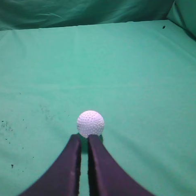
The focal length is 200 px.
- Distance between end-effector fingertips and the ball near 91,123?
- About 153 millimeters.
